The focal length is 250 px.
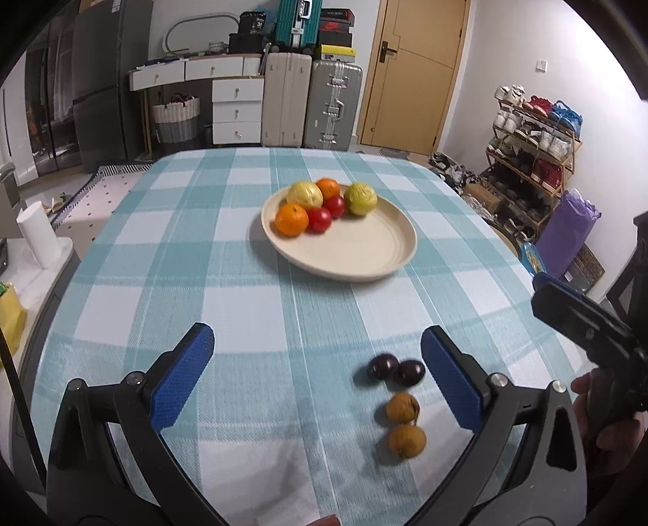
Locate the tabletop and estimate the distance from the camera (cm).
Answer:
(251,283), 28.1 cm

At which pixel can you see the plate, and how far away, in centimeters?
(364,259), 33.2 centimeters

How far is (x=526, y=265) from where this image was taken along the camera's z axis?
30.45 inches

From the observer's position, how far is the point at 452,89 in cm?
203.6

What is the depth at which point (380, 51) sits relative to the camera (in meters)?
1.763

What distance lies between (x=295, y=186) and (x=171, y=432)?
344mm

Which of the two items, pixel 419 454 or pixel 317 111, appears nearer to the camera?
pixel 419 454

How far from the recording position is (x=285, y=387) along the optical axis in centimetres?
19.7

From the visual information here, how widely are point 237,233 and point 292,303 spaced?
0.467ft

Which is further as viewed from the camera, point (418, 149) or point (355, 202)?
point (418, 149)

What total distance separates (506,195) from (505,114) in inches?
26.13

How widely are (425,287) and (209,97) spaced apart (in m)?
2.086

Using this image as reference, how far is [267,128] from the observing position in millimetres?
1781

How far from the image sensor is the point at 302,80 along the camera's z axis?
154.3 cm

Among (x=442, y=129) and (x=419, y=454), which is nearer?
(x=419, y=454)

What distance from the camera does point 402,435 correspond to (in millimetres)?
150

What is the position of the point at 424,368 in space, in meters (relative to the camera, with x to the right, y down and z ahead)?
(0.099, 0.107, 0.199)

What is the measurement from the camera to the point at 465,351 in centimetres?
24.0

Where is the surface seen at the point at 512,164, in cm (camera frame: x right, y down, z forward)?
(150.7, -68.8, 139.8)
